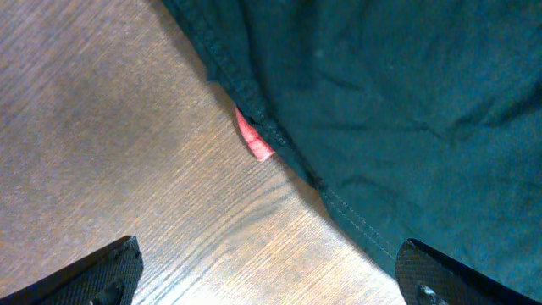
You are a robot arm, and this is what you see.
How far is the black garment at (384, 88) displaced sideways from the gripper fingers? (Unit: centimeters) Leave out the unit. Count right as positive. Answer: 8.5
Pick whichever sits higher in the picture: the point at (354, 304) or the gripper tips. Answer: the gripper tips
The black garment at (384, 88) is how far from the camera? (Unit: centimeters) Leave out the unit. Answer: 20.2
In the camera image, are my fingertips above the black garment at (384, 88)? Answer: no
